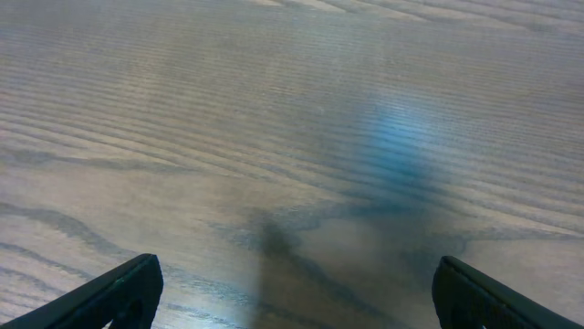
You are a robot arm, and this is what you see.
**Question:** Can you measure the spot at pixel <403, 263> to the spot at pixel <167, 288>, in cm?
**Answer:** 14.1 cm

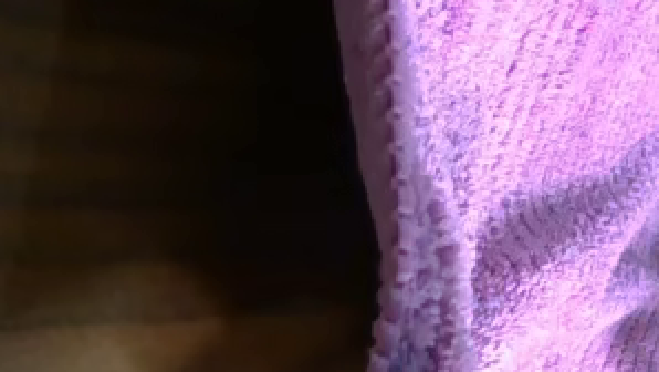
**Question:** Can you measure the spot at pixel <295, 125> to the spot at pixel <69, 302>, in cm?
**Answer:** 4.3 cm

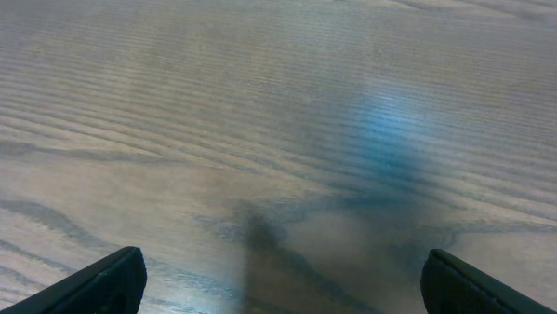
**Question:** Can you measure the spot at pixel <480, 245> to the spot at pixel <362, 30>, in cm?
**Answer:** 18.4 cm

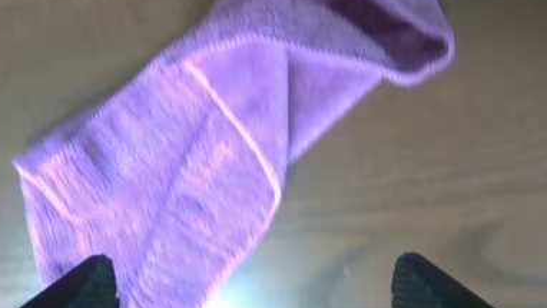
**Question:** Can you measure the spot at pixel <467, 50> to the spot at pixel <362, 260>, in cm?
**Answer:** 14.2 cm

